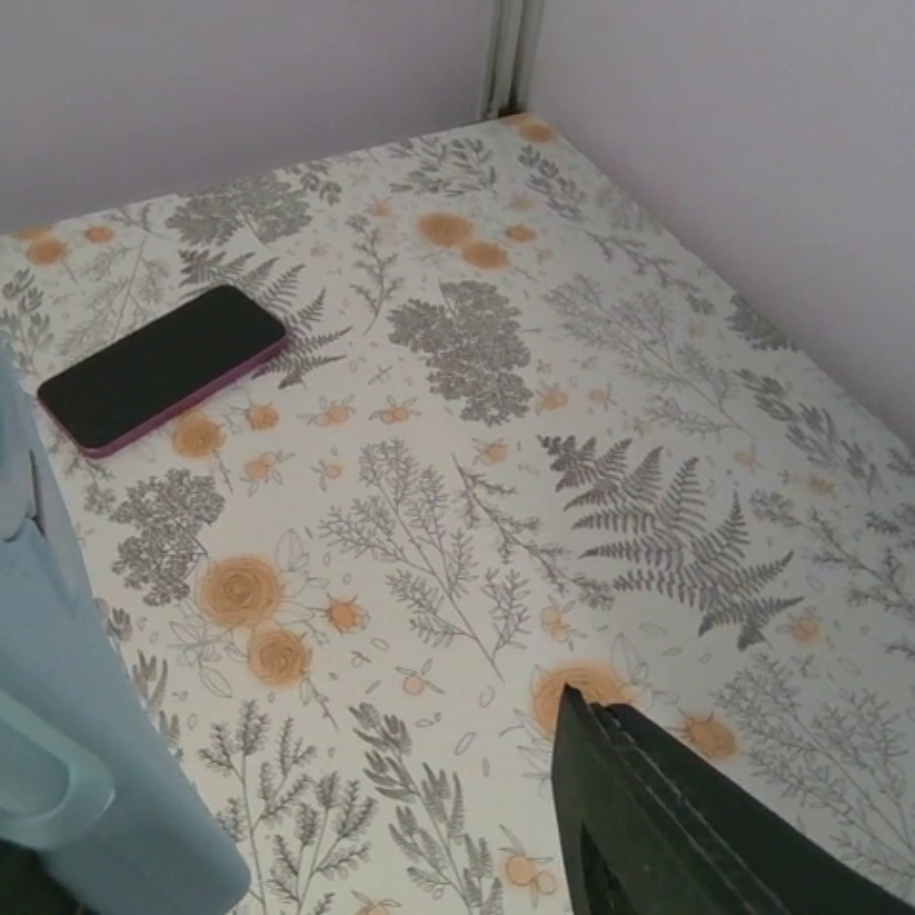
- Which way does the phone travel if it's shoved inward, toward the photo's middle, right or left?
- right
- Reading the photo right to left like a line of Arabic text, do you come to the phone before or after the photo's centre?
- after
